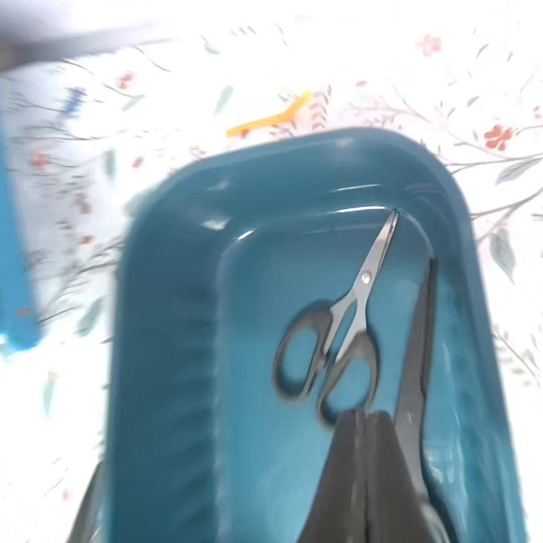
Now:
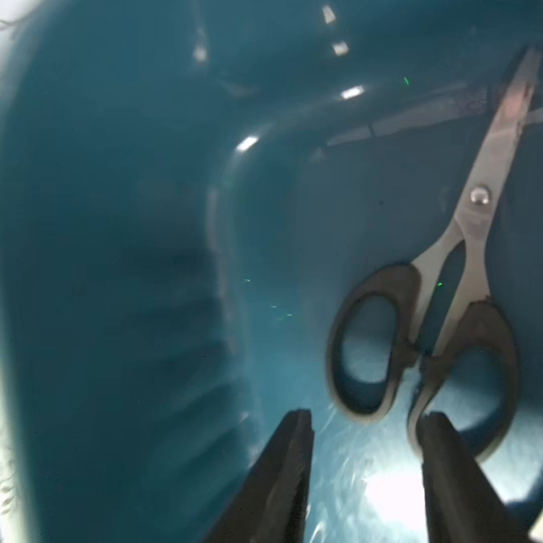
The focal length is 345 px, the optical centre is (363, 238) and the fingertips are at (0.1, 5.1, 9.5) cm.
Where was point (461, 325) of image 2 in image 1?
[351, 345]
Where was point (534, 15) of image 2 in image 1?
[397, 197]
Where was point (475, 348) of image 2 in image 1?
[358, 358]
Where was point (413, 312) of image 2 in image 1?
[327, 337]
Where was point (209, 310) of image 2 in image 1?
[209, 327]
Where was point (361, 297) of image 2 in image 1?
[299, 326]
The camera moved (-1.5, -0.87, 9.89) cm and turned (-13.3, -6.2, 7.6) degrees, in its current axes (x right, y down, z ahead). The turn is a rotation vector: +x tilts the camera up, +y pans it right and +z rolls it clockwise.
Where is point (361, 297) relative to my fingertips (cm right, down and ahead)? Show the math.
Match in image 1: (299, 326)
Lens distortion: small, but non-square pixels can throw off triangulation
Depth ≈ 12.3 cm
Right of the camera = (x − centre x) × depth / focal length = (361 − 363) × 12.3 / 345 = -0.1 cm
Down from the camera = (y − centre y) × depth / focal length = (297 − 238) × 12.3 / 345 = 2.1 cm
From the fingertips = (right, down, depth) − fingertips = (-0.1, 2.1, 12.3) − (0.1, 5.1, 9.5) = (-0.2, -3.0, 2.8) cm
Between the fingers? no
